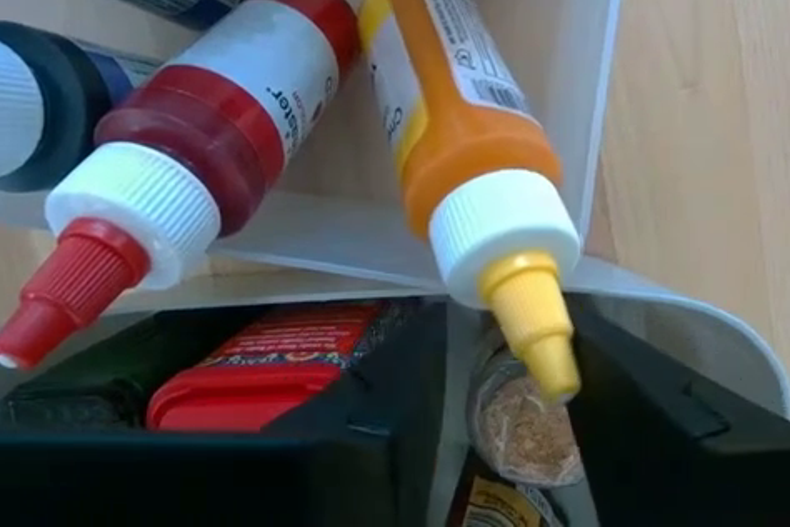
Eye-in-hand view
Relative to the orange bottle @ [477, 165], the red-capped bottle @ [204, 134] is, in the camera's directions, 0.053 m to the left, 0.007 m up and 0.008 m forward.
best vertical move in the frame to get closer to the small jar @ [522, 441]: down
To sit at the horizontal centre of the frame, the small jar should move left.
